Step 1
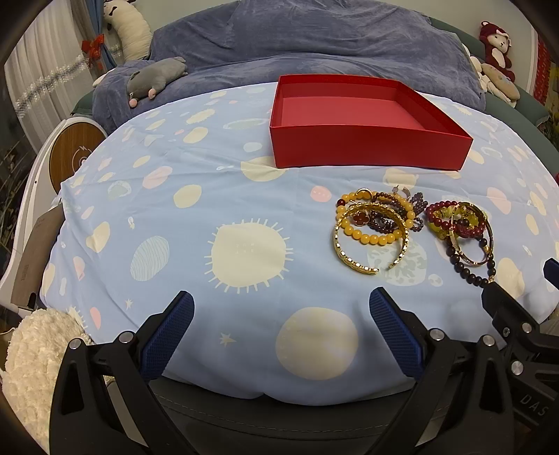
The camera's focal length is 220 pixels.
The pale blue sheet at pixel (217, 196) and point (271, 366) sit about 16.0 cm from each other.
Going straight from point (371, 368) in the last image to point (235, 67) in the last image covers 127.6 cm.
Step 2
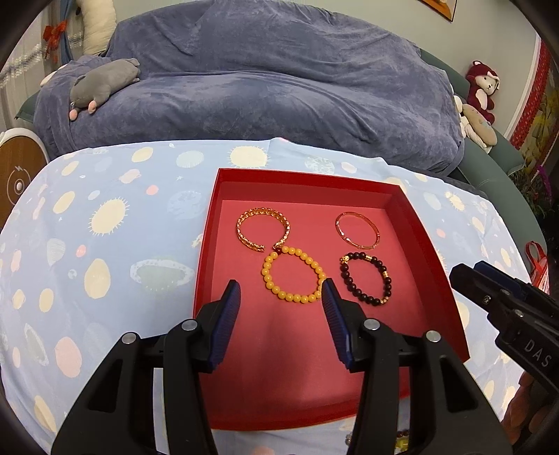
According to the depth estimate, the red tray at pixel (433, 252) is 19.5 cm from the camera.
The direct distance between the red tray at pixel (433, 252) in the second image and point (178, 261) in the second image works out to 27.7 cm.
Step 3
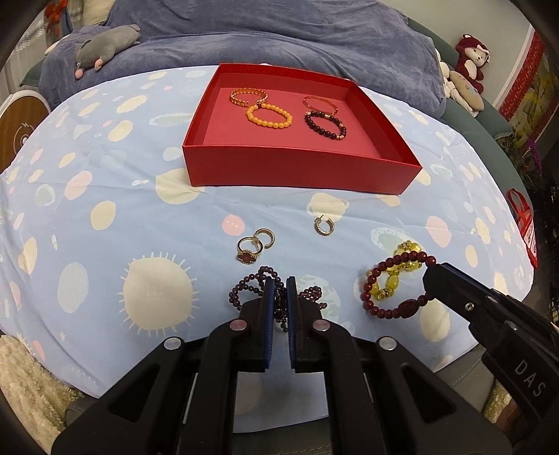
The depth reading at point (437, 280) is 9.7 cm.
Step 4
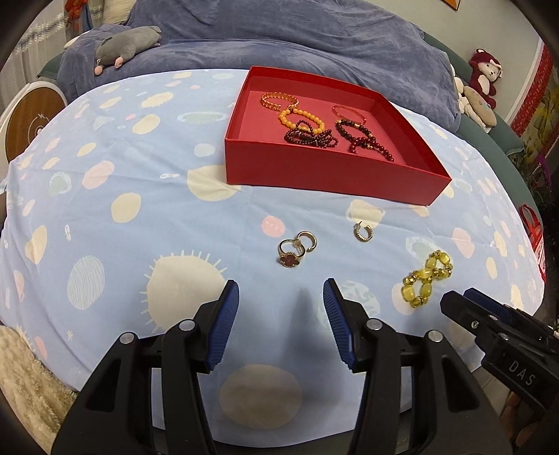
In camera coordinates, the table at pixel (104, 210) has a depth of 15.4 cm.
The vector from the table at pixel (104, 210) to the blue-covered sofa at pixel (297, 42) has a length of 124.7 cm.
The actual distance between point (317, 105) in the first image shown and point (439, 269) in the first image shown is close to 31.3 cm.
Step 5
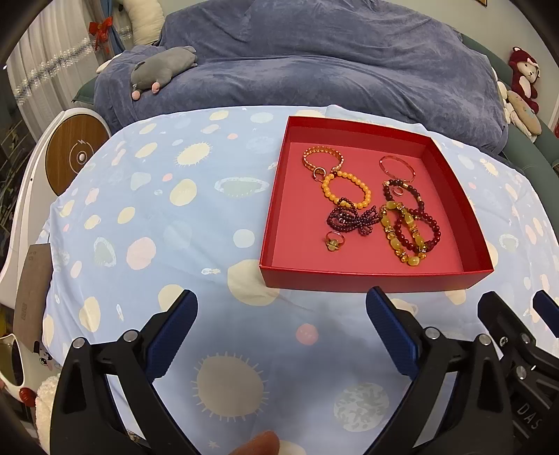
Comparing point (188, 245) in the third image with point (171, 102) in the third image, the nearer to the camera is point (188, 245) in the third image.
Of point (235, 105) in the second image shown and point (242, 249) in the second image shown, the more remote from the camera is point (235, 105) in the second image shown.
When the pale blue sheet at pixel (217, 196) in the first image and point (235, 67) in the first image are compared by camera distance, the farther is point (235, 67) in the first image.
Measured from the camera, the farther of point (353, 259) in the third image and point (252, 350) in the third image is point (353, 259) in the third image.
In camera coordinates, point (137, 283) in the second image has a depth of 17.8 cm.
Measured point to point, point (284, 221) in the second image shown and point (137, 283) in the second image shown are 17.7 cm apart.
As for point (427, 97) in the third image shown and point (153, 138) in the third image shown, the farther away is point (427, 97) in the third image shown.
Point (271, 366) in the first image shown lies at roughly 11.0 cm from the camera.
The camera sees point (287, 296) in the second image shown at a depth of 19.2 cm.
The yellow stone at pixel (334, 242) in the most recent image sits 21.7 cm from the camera.
